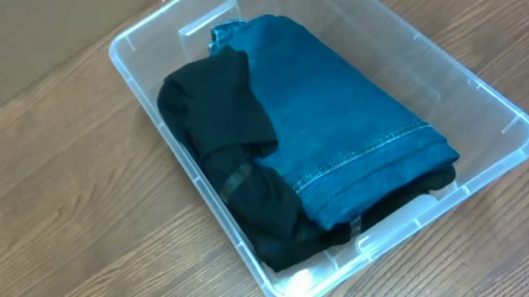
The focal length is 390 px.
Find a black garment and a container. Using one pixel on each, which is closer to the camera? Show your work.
Black garment: pixel (211, 108), depth ≈ 41.5 cm
Container: pixel (490, 132), depth ≈ 36.5 cm
Compare the depths: 36.5 < 41.5
Answer: container
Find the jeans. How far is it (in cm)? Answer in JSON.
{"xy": [358, 146], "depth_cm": 39.1}
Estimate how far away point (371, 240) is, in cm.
33.7
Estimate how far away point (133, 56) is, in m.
0.492
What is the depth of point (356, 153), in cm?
38.7
